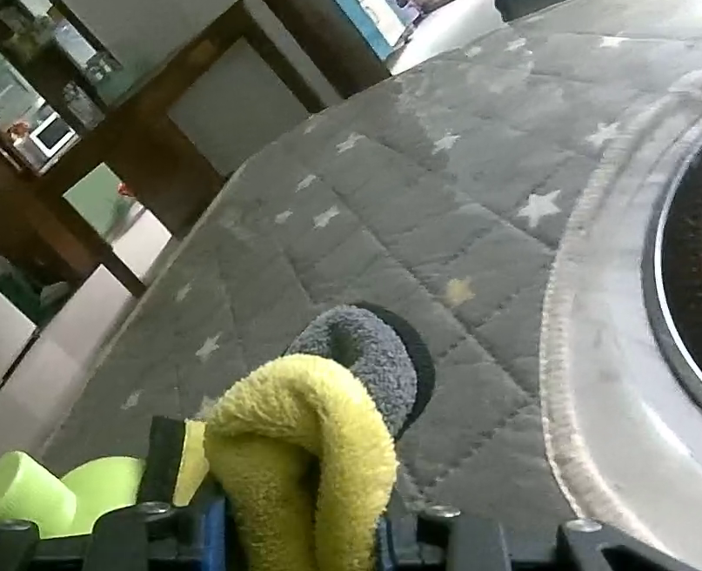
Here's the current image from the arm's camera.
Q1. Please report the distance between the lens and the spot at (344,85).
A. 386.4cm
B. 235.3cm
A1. B

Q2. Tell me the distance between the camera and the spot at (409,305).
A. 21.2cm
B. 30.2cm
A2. B

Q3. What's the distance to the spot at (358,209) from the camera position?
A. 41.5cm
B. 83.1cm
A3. A

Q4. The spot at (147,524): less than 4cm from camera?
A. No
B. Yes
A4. A

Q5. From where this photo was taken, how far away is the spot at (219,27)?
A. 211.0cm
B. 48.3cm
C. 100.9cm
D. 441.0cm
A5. A

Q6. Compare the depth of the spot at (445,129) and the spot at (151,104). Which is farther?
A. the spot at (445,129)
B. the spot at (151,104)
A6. B

